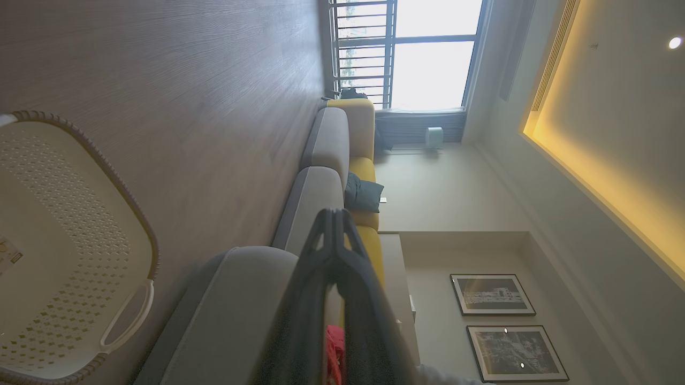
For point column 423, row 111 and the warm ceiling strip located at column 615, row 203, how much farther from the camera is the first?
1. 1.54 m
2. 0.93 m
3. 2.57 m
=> 1.
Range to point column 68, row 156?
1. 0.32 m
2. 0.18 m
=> 1.
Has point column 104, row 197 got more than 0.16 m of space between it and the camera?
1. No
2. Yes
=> 2.
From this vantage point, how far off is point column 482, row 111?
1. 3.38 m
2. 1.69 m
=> 1.
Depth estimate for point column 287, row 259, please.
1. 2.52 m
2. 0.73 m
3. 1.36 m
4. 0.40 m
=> 2.
